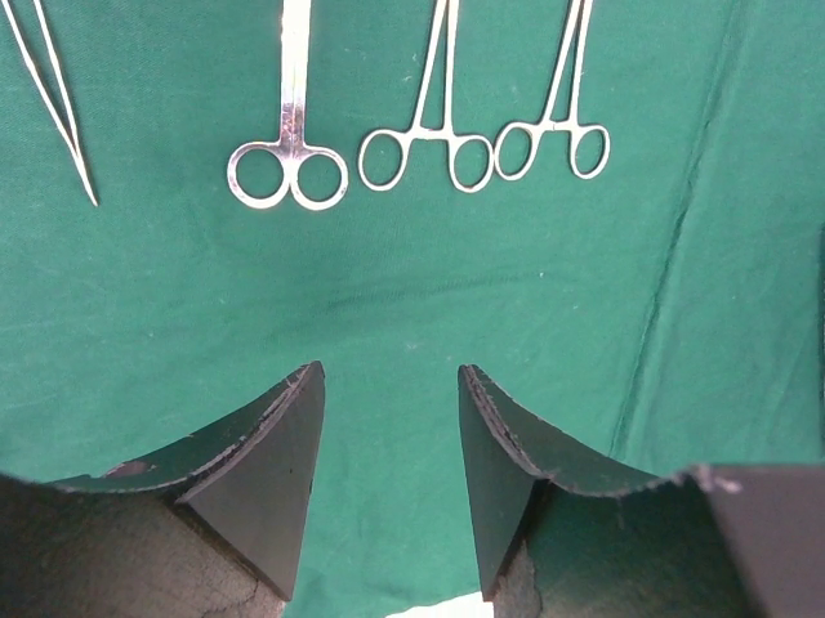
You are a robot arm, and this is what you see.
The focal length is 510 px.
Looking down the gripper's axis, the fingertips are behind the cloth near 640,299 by 14.3 centimeters.
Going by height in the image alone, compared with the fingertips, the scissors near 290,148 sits higher.
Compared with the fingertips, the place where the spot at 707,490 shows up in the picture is lower.
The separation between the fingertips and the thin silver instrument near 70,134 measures 16.0 centimeters.
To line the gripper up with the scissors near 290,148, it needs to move 4.9 centimeters to the left.
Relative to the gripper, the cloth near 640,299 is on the right.
